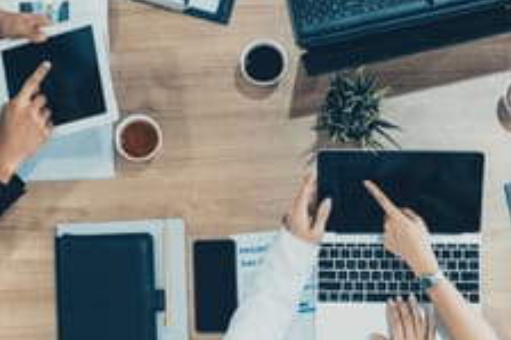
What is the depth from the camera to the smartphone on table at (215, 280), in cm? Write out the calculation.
Edge pixels: (213, 238), (216, 334)
True span across the line of sight ≈ 16.1 cm
Span in the image = √((216 − 213)² + (334 − 238)²) = 96 px
Focal length ≈ 1080 px
Depth = focal length × true span / span in the image = 1080 × 16.1 / 96 = 181.1 cm
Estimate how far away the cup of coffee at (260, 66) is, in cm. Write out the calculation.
Edge pixels: (238, 63), (288, 63)
True span across the line of sight ≈ 8.6 cm
Span in the image = 288 − 238 = 50 px
Depth = focal length × true span / span in the image = 1080 × 8.6 / 50 = 185.8 cm
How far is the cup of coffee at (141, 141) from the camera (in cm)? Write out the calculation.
Edge pixels: (138, 114), (138, 162)
True span across the line of sight ≈ 8.3 cm
Span in the image = 162 − 114 = 48 px
Depth = focal length × true span / span in the image = 1080 × 8.3 / 48 = 186.8 cm
